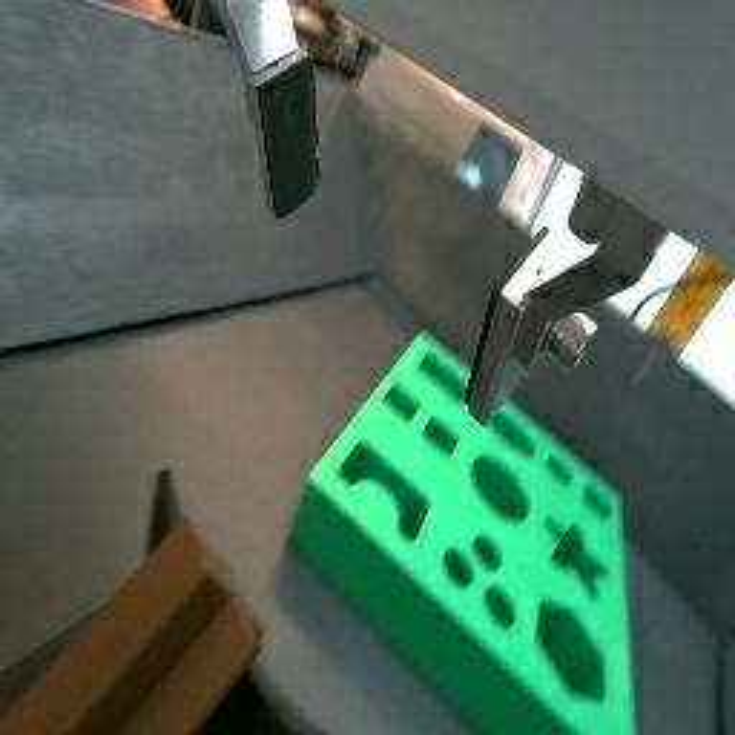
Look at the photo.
<question>How much farther off is the surface at [239, 136] than the surface at [70, 681]?</question>
<answer>Approx. 312 millimeters</answer>
<question>Work out how far the surface at [437, 222] is from the camera's viewpoint.</question>
<answer>Approx. 583 millimeters</answer>
<question>Range to the surface at [483, 572]?</question>
<answer>Approx. 301 millimeters</answer>
<question>Let me know the depth of the surface at [87, 526].</question>
<answer>Approx. 264 millimeters</answer>
<question>Please report the distance between the lens and the surface at [722, 446].</question>
<answer>Approx. 441 millimeters</answer>
<question>Now find how far the surface at [87, 526] is from the surface at [483, 572].</question>
<answer>Approx. 250 millimeters</answer>
<question>how far away is the surface at [676, 601] from the camera in this shot</question>
<answer>Approx. 457 millimeters</answer>
